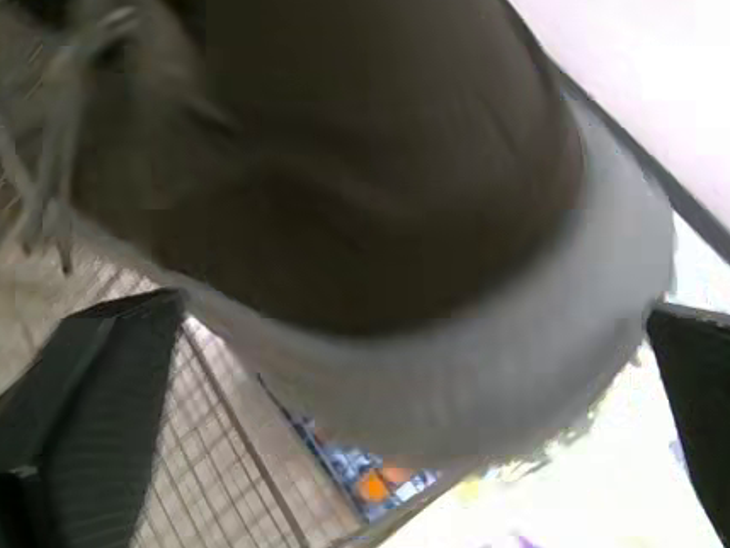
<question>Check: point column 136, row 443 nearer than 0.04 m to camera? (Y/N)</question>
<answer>N.</answer>
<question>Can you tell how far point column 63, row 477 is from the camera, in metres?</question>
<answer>0.065 m.</answer>
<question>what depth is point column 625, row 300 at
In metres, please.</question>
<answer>0.112 m.</answer>
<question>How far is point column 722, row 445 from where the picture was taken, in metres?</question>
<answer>0.083 m.</answer>
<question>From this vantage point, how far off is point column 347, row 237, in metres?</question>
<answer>0.102 m.</answer>
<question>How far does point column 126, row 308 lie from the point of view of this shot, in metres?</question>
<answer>0.085 m.</answer>
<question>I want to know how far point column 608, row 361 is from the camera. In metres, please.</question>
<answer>0.109 m.</answer>
